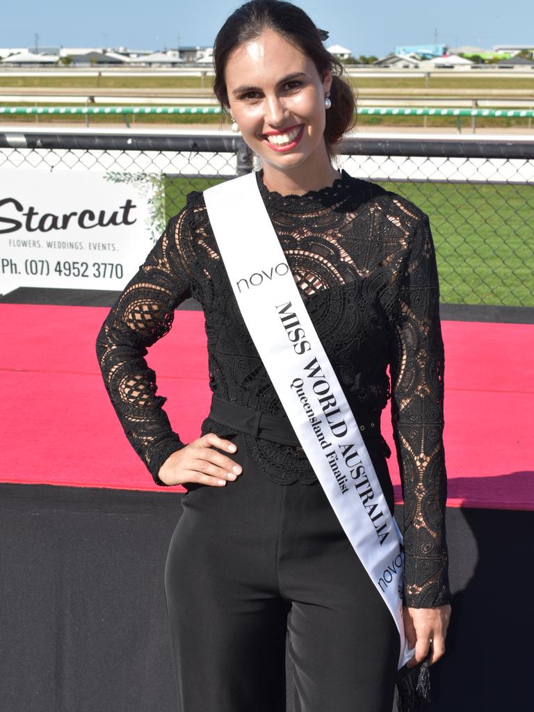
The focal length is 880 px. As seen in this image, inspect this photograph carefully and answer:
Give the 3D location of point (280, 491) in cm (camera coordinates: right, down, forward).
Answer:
(2, 23, 149)

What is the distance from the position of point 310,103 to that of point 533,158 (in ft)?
11.6

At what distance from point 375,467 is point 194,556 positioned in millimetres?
358

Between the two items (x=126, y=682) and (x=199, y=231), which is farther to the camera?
(x=126, y=682)

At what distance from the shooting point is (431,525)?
1.48 metres

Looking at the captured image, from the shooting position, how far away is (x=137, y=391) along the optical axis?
1.72 meters

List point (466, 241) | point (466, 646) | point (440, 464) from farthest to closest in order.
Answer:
point (466, 241) → point (466, 646) → point (440, 464)

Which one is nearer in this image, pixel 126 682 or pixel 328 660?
pixel 328 660

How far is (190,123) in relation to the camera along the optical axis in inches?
1073

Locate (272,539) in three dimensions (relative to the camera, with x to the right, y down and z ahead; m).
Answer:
(0.01, 0.31, 1.48)

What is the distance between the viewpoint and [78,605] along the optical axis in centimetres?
231

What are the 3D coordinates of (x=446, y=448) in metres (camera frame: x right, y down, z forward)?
(0.56, 0.29, 2.73)

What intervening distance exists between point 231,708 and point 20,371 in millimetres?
2126

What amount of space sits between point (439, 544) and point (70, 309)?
333 centimetres

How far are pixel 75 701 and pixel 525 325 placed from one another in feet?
9.11

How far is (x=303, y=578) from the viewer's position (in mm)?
1482

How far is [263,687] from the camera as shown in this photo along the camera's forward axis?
5.24 feet

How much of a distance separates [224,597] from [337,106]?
90cm

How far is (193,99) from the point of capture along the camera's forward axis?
28.9 metres

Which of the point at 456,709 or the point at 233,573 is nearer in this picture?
the point at 233,573

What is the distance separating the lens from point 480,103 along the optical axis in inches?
1063

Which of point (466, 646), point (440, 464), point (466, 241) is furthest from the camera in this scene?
point (466, 241)

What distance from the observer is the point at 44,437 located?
2.74 metres
